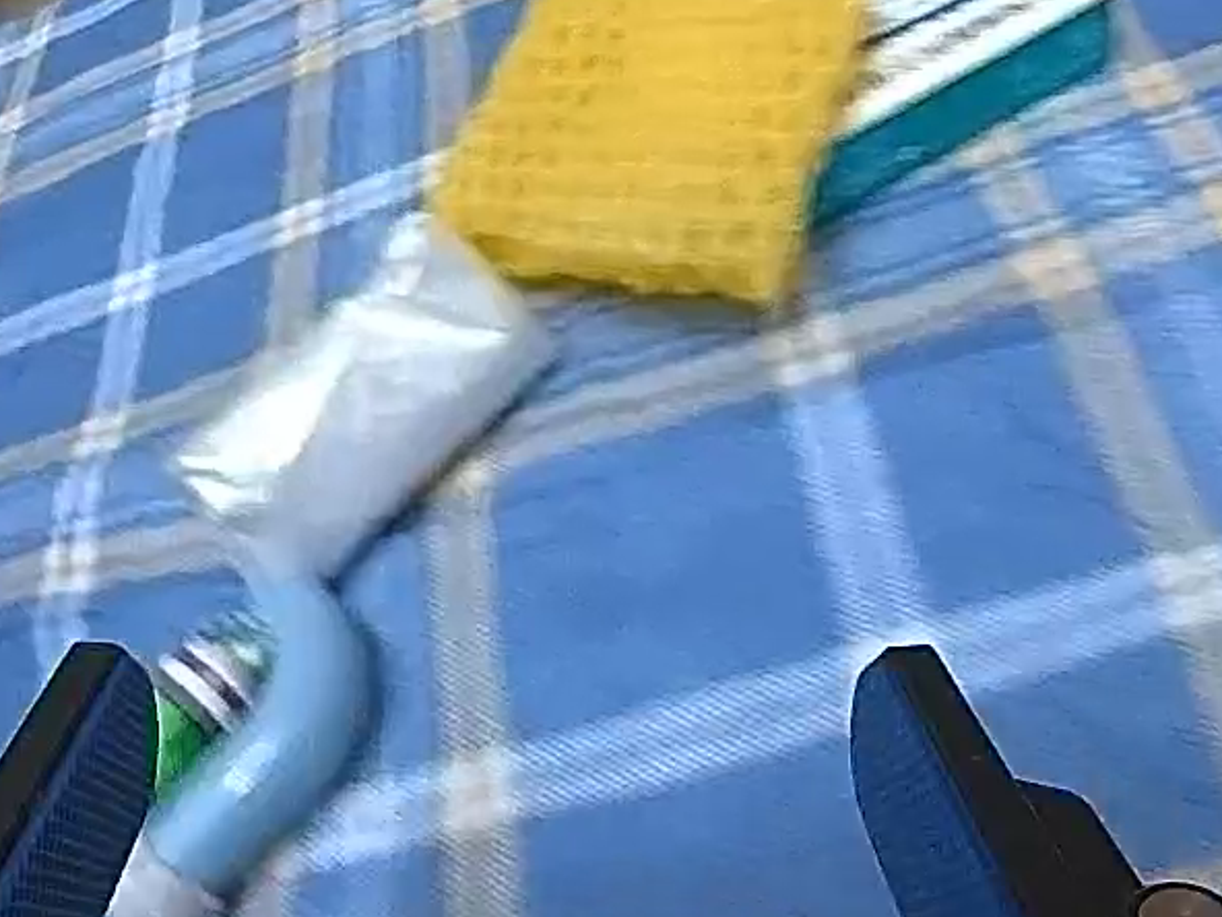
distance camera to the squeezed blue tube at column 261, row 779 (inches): 7
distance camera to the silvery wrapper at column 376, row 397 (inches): 9
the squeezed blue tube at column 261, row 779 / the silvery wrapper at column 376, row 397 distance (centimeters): 7
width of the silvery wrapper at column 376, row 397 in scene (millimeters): 34
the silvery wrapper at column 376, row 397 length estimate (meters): 0.06
